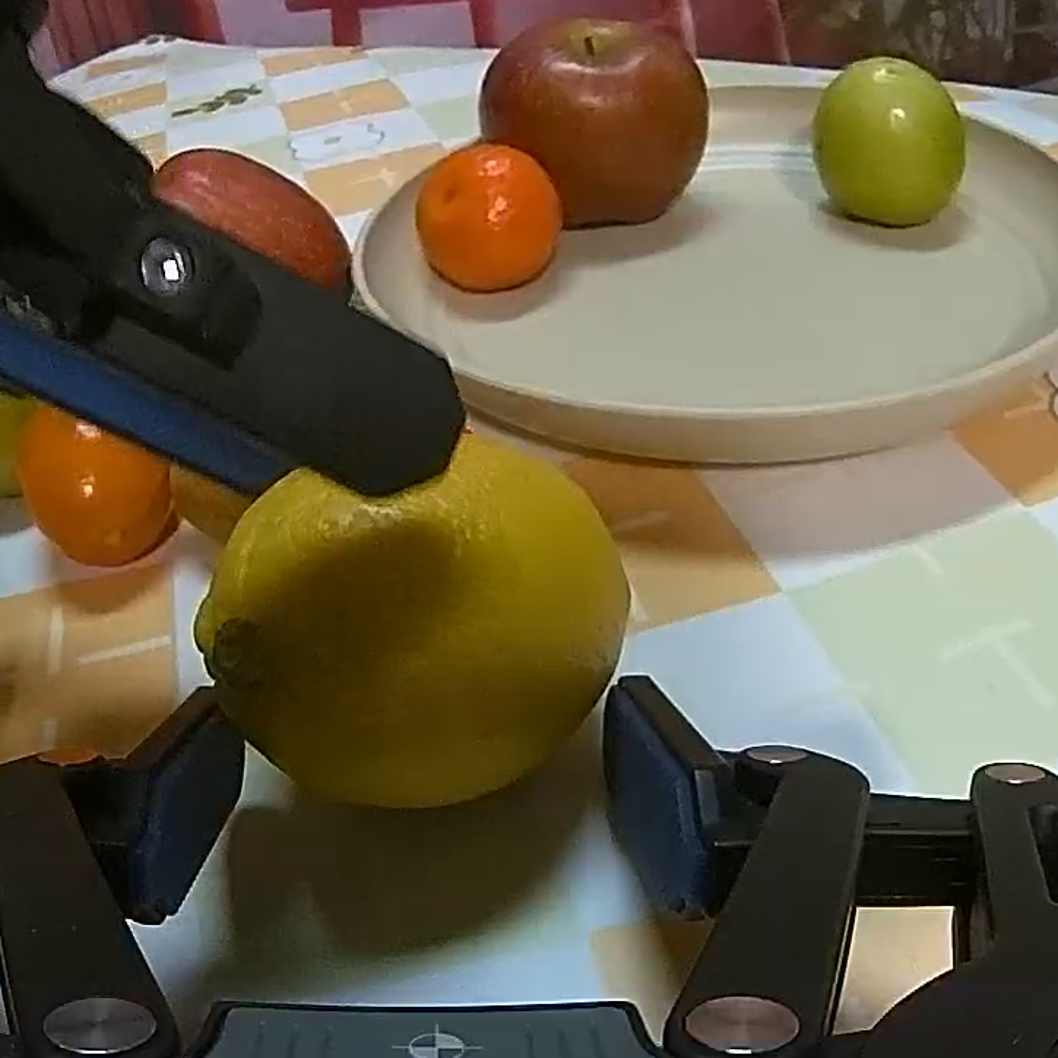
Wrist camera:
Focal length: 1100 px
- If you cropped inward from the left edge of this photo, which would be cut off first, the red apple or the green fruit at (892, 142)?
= the red apple
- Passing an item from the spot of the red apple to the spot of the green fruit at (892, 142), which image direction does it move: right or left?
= right
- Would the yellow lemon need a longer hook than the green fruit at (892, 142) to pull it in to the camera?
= no
